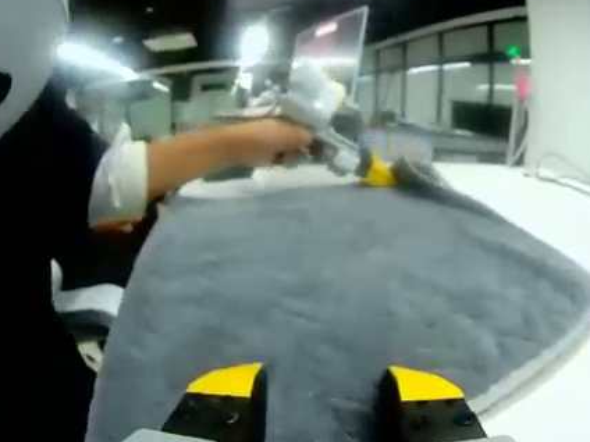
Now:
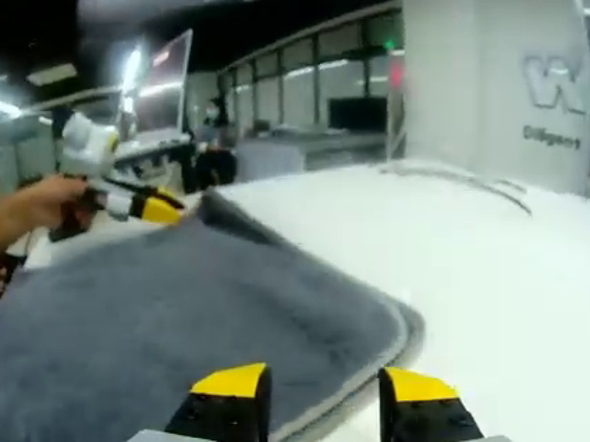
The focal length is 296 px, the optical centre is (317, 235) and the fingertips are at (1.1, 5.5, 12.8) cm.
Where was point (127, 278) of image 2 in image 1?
[331, 224]
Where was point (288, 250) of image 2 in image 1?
[499, 220]
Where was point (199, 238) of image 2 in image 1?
[397, 200]
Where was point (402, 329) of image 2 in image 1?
out of view
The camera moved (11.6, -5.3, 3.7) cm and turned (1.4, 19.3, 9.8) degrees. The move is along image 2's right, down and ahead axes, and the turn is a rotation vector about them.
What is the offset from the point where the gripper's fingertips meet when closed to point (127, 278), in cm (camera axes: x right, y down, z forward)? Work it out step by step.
Same point in image 1: (331, 224)
Lens distortion: too large to triangulate
Estimated depth ≈ 25.0 cm
Right of the camera ≈ -19.0 cm
Down from the camera ≈ 4.3 cm
From the fingertips = (right, down, depth) - fingertips = (-19.0, 4.3, 25.0) - (1.1, 5.5, 12.8) = (-20.1, -1.2, 12.2) cm
Between the fingers? no
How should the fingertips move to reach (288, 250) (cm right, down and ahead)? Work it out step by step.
Same point in image 1: (499, 220)
Lens distortion: too large to triangulate
Estimated depth ≈ 29.5 cm
Right of the camera = (x - centre x) × depth / focal length = (288 - 317) × 29.5 / 296 = -2.9 cm
Down from the camera = (y - centre y) × depth / focal length = (250 - 235) × 29.5 / 296 = 1.5 cm
From the fingertips = (right, down, depth) - fingertips = (-2.9, 1.5, 29.5) - (1.1, 5.5, 12.8) = (-4.0, -4.0, 16.7) cm
Between the fingers? no
